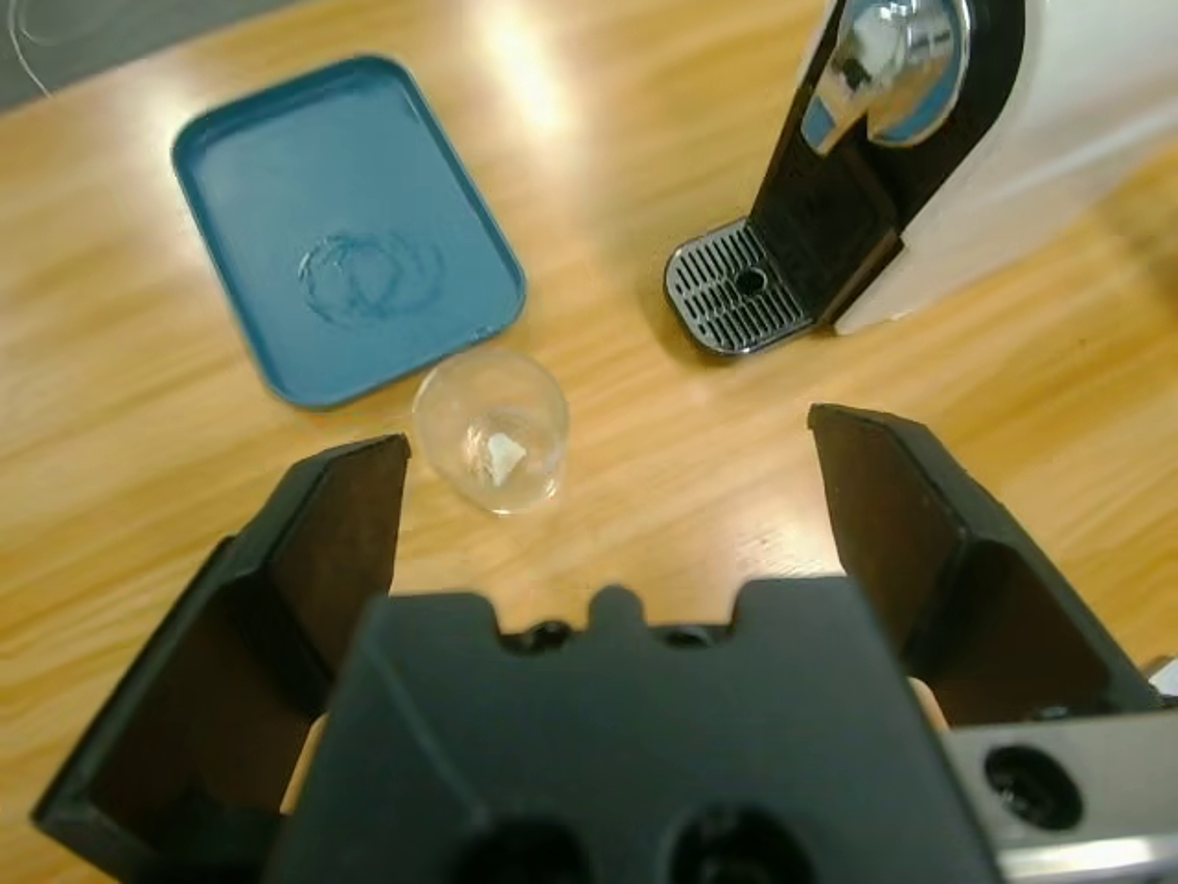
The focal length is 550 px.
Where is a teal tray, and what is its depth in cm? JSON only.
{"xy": [341, 221], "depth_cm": 36.2}
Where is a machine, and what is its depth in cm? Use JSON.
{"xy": [921, 129], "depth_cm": 20.9}
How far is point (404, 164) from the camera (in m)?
0.37
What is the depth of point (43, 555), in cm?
30.4
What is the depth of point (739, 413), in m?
0.35
